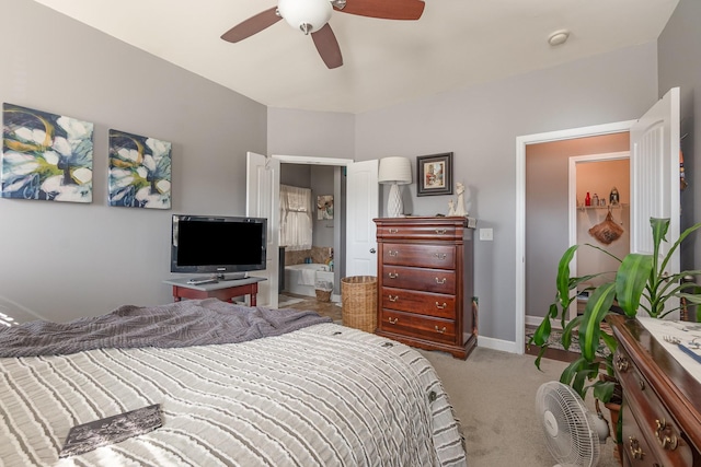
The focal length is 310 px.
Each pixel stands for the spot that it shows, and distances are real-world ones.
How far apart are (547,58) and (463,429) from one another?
308 centimetres

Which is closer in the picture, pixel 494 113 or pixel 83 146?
pixel 83 146

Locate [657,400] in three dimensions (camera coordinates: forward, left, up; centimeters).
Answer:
(82, -81, -44)

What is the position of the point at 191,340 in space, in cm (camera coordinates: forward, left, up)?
(129, 66, -44)

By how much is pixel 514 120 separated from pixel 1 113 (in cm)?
406

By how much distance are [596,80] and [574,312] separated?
104 inches

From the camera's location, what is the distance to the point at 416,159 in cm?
362

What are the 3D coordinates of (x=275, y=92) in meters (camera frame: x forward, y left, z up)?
(3.51, 0.85, 1.59)

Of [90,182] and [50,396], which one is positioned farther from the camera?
[90,182]

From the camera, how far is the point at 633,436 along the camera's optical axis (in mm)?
1096

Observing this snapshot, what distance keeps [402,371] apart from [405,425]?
173 mm

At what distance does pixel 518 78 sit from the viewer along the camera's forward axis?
10.0ft

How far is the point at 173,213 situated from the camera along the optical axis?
2.99m

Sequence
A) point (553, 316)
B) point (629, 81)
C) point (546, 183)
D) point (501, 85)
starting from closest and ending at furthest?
point (553, 316) → point (629, 81) → point (501, 85) → point (546, 183)

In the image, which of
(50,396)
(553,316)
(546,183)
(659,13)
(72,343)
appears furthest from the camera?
(546,183)

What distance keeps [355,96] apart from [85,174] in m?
2.65

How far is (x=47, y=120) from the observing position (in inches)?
86.7

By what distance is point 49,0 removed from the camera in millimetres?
2129

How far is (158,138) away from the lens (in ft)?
9.38

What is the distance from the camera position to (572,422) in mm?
1387

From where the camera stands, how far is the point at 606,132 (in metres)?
2.68

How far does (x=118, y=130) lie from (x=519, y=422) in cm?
364

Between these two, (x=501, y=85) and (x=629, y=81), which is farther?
(x=501, y=85)
